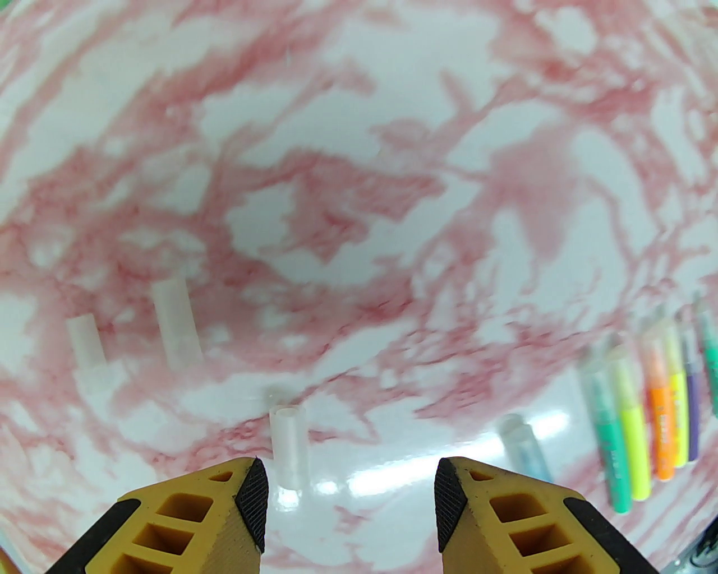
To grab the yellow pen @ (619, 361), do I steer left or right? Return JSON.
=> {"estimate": "right"}
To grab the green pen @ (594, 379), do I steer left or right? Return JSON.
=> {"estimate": "right"}
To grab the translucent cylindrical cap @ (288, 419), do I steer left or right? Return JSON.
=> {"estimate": "left"}
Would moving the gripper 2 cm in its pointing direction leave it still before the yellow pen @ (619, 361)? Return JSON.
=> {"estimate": true}
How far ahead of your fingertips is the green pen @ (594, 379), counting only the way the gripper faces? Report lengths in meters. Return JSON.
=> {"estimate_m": 0.058}
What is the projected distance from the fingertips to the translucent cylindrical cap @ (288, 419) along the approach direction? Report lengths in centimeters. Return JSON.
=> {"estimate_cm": 5.2}
